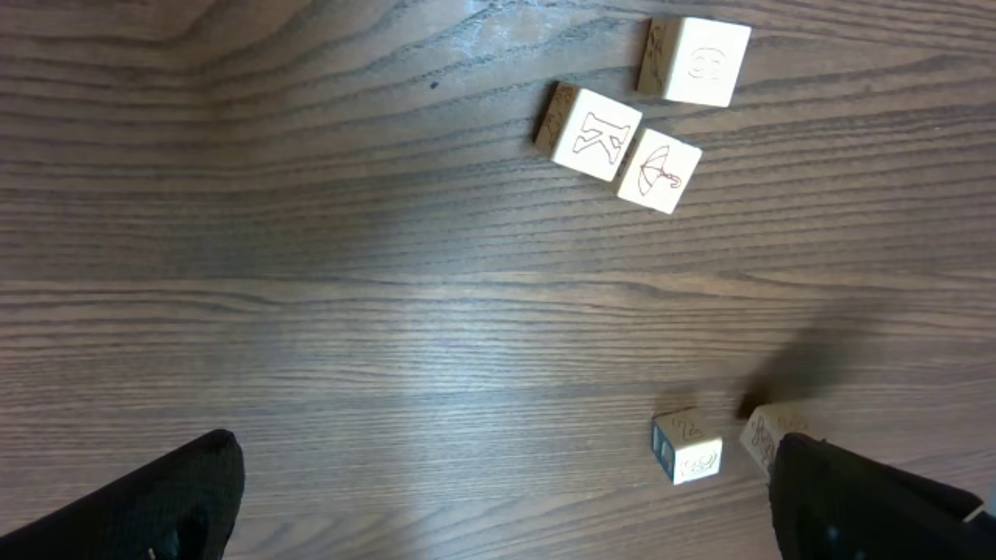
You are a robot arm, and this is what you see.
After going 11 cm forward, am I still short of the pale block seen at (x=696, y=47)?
Yes
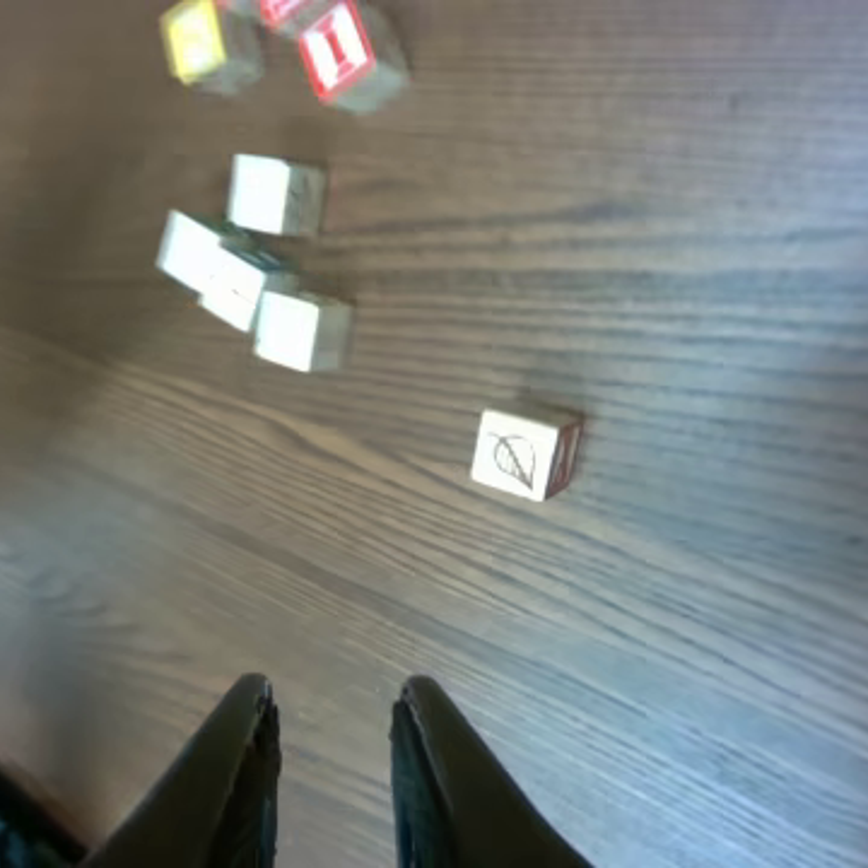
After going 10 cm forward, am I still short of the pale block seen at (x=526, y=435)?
Yes
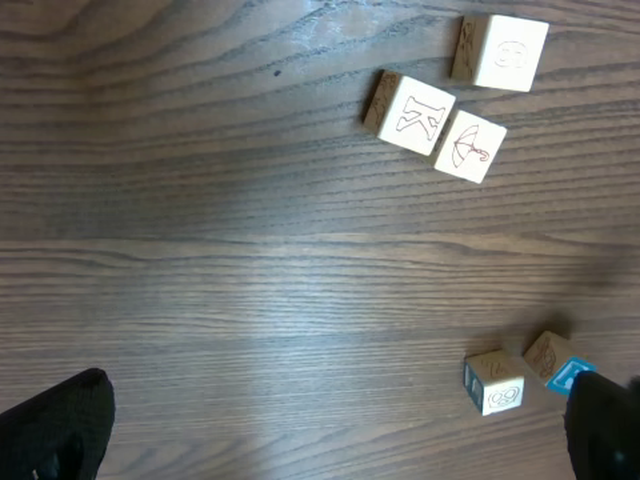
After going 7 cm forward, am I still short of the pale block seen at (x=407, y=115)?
Yes
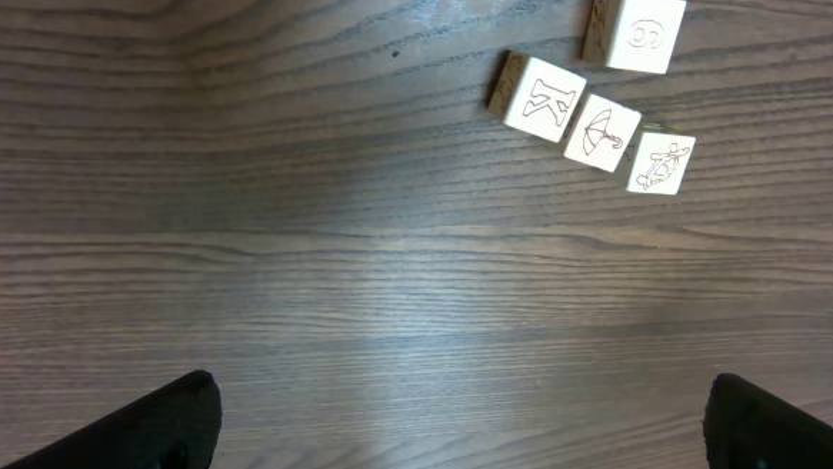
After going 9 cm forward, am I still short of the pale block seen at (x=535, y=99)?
Yes
